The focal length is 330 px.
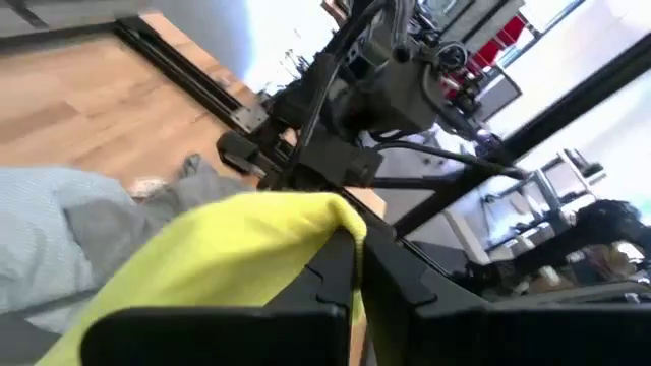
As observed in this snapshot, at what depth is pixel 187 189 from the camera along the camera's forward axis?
1.600 feet

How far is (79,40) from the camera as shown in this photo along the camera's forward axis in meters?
0.60

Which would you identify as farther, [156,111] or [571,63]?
[571,63]

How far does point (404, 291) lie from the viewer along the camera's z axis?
0.211 feet

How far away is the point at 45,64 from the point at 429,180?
2.377ft

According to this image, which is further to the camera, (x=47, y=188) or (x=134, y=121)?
(x=134, y=121)

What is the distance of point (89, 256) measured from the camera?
39.1cm

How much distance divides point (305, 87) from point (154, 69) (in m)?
0.33

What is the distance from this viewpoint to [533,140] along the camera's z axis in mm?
561

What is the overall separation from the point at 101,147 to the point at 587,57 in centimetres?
419.8

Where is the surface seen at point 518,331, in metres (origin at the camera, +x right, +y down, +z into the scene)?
(0.021, 0.016, 0.036)

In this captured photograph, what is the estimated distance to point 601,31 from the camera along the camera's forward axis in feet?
10.25

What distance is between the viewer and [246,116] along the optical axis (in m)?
0.74

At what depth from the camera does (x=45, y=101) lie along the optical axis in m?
0.49

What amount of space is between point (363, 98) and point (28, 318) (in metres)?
0.39

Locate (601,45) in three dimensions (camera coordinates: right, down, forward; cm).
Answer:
(264.9, -137.3, 315.5)

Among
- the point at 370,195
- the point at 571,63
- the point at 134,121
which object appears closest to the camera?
the point at 134,121
